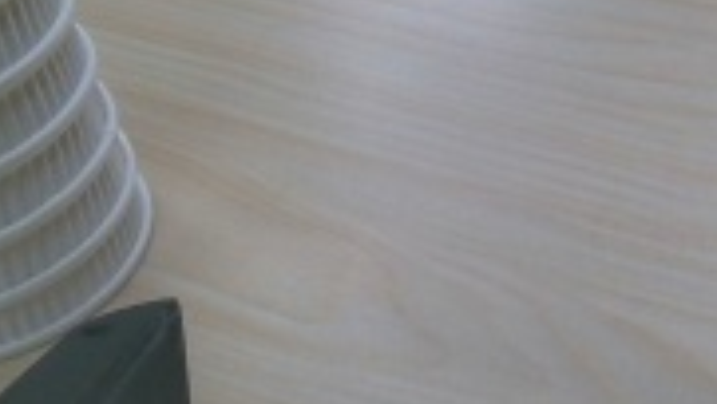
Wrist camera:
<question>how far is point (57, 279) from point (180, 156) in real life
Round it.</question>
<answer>Between point (180, 156) and point (57, 279), the distance is 0.06 m.</answer>
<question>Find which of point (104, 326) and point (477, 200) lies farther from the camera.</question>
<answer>Of point (104, 326) and point (477, 200), the one sitting further away is point (477, 200).</answer>
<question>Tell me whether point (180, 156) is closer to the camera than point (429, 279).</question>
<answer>no</answer>
